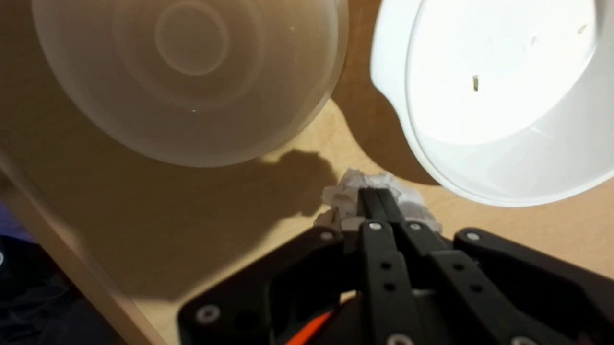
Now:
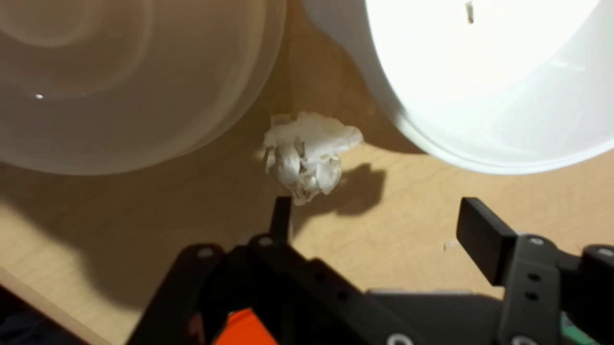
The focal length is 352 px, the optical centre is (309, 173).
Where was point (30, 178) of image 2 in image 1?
[125, 163]
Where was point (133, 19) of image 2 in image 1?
[249, 63]
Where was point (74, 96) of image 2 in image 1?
[195, 108]
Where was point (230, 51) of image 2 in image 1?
[308, 92]
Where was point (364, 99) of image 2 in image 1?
[388, 136]
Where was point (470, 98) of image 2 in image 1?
[469, 146]
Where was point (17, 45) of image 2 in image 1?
[170, 70]
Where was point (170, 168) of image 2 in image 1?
[232, 169]
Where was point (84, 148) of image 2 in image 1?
[192, 146]
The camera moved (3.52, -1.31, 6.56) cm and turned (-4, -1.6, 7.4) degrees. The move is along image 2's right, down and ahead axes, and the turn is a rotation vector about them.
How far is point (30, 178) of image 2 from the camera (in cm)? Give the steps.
In image 1: (125, 163)
Lens distortion: small
Without the rotation = (125, 163) rotated by (4, 1.6, -7.4) degrees = (136, 162)
Parallax in x = 136 − 30 = 106 px
Pixels from centre = 136 − 309 = -173 px
Depth = (focal length × move right − pixels from centre × move ahead) ÷ parallax = (352 × 3.52 − (-173) × 6.56) ÷ 106 = (1239.04 − (-1134.88)) ÷ 106 = 2373.92 ÷ 106 = 22.4 cm
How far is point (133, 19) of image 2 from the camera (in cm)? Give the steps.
In image 1: (249, 63)
Lens distortion: small
Without the rotation = (249, 63) rotated by (4, 1.6, -7.4) degrees = (242, 44)
Parallax in x = 242 − 133 = 109 px
Pixels from centre = 242 − 309 = -67 px
Depth = (focal length × move right − pixels from centre × move ahead) ÷ parallax = (352 × 3.52 − (-67) × 6.56) ÷ 109 = (1239.04 − (-439.52)) ÷ 109 = 1678.56 ÷ 109 = 15.4 cm
